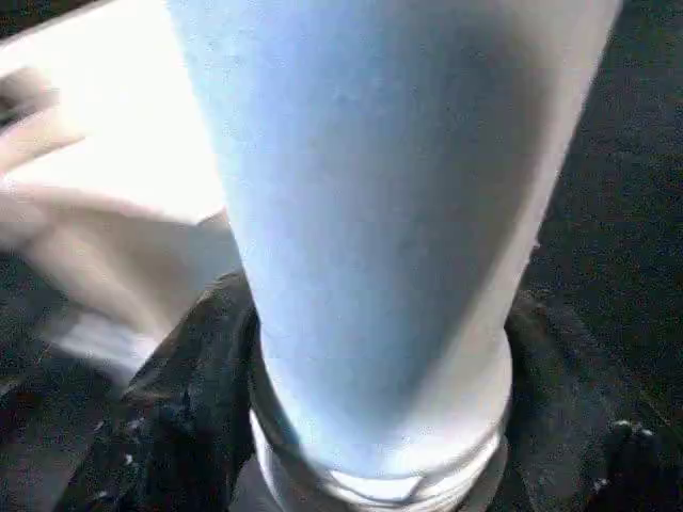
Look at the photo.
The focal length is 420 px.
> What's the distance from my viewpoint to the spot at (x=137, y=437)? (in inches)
~2.2 inches
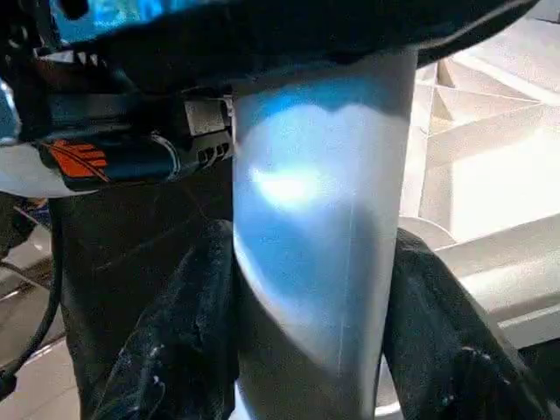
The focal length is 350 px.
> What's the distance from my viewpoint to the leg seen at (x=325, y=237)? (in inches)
~2.8 inches
